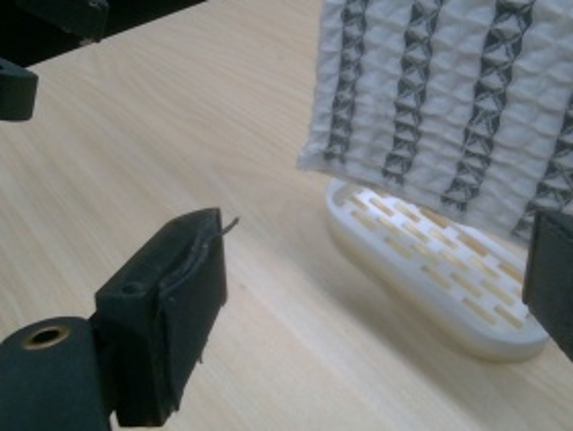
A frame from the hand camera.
Operator: What's the distance to the point at (131, 127) from the camera position (cm)?
Robot: 41.4
Operator: Estimate the distance that separates the point at (317, 211) and the point at (131, 127). Measure in cm.
Robot: 19.9
Operator: How much is the distance from the point at (343, 252) to the point at (535, 242) (cm)?
Robot: 20.9
Operator: Can you see whether the point at (535, 242) or the point at (125, 48) is farther from the camera?
Robot: point at (125, 48)
